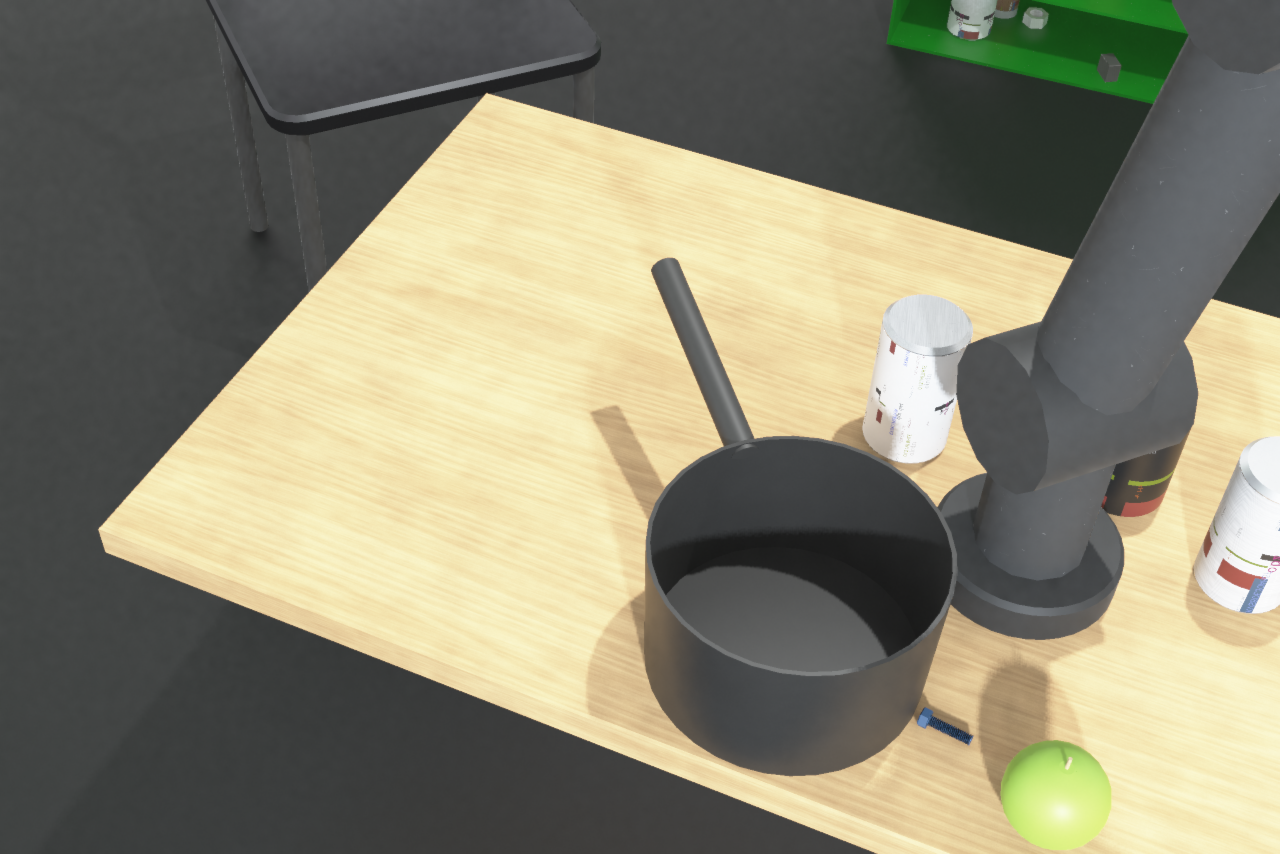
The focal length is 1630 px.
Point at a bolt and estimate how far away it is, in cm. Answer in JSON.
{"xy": [942, 726], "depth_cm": 107.9}
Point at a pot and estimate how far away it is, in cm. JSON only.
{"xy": [787, 586], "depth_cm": 116.4}
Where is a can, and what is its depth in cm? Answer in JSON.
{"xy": [915, 378], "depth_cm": 118.8}
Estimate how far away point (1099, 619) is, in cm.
115.7
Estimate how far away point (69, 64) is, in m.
2.81
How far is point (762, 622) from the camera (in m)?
1.14
